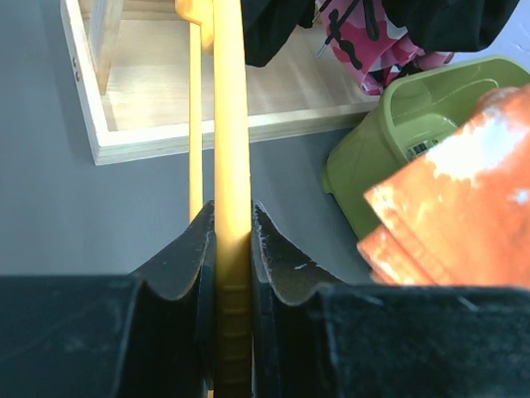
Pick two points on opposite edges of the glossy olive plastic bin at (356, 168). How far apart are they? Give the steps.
True size: about 32.1 cm
Edge pixels: (336, 199), (490, 57)
Size in the image = sqrt((490 - 336)^2 + (199 - 57)^2) = 209 px
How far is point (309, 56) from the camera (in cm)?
67.6
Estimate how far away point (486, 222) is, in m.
0.345
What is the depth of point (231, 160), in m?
0.107
